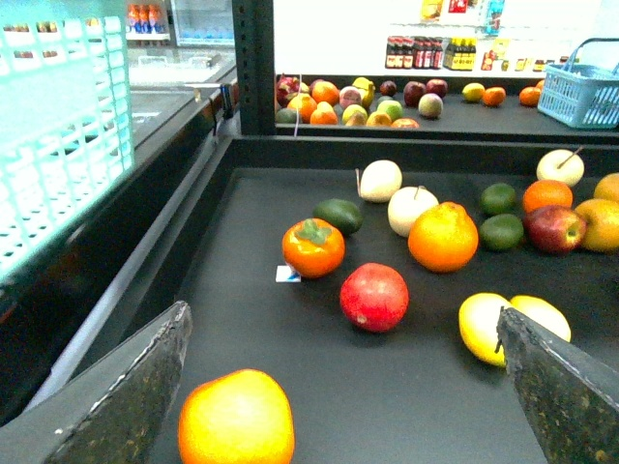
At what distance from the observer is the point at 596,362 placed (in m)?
0.078

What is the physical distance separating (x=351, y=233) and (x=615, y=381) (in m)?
0.604

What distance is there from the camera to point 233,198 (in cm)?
80.1

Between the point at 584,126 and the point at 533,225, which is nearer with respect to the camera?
the point at 533,225

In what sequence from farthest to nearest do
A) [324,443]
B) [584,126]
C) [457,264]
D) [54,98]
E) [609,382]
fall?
[584,126], [457,264], [324,443], [54,98], [609,382]

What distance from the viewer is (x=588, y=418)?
0.237 feet

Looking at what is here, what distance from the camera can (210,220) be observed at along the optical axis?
0.723m

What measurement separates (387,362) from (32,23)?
46.1cm

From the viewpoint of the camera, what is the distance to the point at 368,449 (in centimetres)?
38.4

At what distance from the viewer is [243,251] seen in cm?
65.6

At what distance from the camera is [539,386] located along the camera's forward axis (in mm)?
84

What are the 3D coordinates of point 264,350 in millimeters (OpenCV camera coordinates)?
(-56, 145, 486)

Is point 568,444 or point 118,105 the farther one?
point 118,105

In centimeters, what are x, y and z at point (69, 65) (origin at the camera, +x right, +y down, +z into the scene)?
(-19.2, -13.7, 30.6)

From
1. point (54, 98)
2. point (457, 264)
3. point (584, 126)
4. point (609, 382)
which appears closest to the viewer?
point (609, 382)

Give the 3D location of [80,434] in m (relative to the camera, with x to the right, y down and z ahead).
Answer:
(-0.036, 0.031, 0.060)

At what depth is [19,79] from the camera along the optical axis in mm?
263

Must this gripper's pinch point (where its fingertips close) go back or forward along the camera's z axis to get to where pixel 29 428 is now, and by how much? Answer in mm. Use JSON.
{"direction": "back", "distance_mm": 42}

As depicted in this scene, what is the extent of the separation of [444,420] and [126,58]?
0.495 meters

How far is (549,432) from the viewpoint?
82 millimetres

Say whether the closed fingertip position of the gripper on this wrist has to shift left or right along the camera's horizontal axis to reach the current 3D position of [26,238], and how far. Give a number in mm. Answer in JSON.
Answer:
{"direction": "left", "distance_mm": 231}

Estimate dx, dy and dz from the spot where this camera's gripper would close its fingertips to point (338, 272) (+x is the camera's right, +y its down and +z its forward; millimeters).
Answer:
(38, 37, 515)

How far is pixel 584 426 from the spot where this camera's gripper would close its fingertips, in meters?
0.055

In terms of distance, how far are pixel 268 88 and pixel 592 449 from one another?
3.010ft

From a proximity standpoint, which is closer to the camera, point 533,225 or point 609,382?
point 609,382

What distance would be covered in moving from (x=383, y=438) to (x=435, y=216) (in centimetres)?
33.2

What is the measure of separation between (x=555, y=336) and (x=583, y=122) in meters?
1.467
